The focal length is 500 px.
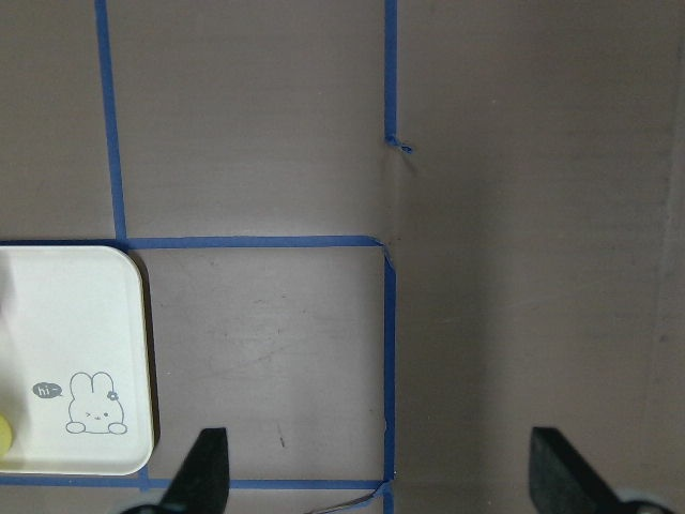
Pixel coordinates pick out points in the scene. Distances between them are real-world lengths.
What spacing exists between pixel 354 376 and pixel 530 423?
171 mm

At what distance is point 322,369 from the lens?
1.515 feet

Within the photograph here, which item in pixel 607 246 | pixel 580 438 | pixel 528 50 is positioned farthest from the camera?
pixel 580 438

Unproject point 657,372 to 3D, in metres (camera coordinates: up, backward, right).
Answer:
(-0.103, -0.453, 0.286)

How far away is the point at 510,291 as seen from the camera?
0.443 metres

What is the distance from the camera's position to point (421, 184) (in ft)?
1.406

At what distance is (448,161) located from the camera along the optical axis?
0.424m

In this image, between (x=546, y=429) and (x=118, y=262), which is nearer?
(x=546, y=429)

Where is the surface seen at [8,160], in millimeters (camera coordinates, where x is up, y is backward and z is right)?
(87, -436, -297)

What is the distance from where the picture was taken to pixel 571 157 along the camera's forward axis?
0.421 metres

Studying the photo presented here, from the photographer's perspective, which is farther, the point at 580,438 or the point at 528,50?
the point at 580,438

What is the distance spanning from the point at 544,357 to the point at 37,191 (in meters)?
0.479

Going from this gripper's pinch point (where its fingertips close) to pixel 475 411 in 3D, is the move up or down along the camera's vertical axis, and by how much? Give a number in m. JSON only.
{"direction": "down", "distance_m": 0.085}

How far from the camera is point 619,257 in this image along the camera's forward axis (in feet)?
1.427

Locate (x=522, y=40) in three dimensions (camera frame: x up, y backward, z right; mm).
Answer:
(179, -405, 145)

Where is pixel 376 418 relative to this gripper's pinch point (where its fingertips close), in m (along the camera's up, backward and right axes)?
(-0.093, -0.308, 0.017)

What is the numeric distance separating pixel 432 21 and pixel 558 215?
0.194 metres

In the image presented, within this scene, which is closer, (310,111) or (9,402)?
(310,111)

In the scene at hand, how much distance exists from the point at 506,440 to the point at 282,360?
0.739ft

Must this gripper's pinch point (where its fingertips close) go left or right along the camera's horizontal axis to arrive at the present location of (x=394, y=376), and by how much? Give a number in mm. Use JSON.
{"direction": "right", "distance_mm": 33}

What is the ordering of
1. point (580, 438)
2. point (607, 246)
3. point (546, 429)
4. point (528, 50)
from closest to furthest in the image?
point (546, 429) < point (528, 50) < point (607, 246) < point (580, 438)

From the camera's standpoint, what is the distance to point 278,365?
462 mm

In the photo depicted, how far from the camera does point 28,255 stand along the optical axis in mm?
449

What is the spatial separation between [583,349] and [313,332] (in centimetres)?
24.7

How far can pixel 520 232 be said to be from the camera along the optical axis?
433 mm

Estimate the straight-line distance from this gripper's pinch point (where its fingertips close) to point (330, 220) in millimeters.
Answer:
292

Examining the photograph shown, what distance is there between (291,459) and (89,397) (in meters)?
0.202
